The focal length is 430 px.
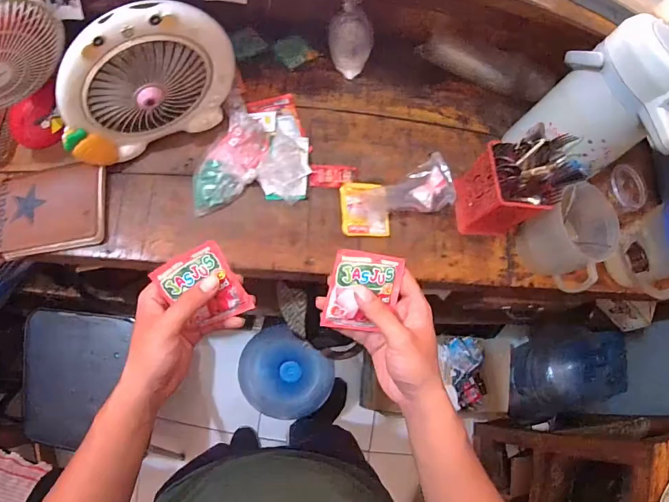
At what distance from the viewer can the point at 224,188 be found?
63.4cm

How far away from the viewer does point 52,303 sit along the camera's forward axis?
3.225 ft

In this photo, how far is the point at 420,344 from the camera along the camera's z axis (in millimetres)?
382

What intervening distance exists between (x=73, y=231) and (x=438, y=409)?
1.849 feet

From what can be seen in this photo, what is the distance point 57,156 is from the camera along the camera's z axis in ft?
2.01

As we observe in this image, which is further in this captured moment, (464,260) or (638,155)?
(638,155)

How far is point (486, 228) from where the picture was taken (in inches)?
25.78

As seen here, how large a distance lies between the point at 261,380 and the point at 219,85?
0.85m

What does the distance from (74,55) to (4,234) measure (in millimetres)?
335

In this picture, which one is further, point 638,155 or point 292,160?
point 638,155

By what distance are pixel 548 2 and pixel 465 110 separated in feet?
1.03

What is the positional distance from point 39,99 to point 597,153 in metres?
0.92

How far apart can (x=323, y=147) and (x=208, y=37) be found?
10.44 inches

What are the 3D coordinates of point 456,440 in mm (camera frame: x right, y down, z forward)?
(120, 182, 371)

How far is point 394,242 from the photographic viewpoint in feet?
2.20

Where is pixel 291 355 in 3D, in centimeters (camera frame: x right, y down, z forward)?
(-12.4, 30.3, 120.9)

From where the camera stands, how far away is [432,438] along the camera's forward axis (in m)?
0.37

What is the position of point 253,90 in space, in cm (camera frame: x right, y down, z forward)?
(-14.1, -28.4, 70.4)

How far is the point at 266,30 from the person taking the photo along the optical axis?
0.72 metres

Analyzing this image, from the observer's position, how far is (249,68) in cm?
71.1
